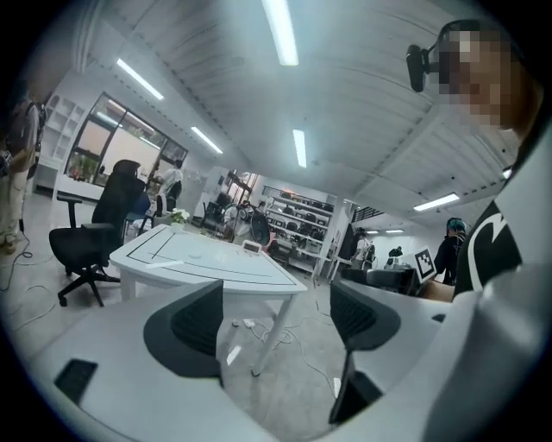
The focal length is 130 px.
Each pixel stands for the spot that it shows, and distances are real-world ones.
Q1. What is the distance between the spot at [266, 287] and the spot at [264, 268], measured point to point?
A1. Approx. 0.22 metres.

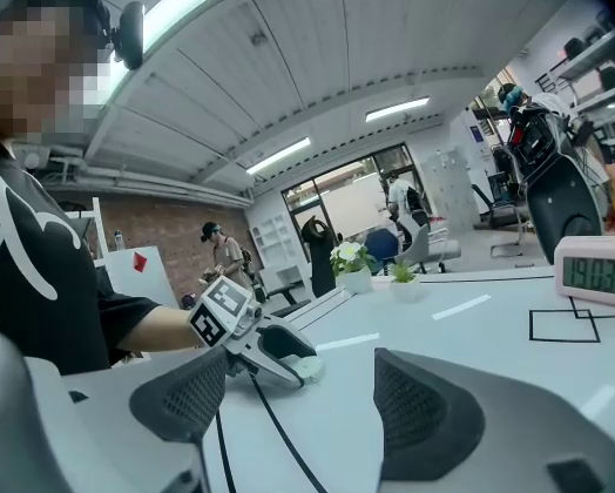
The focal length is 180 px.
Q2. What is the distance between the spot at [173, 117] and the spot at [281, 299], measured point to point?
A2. Approx. 3.65 metres.

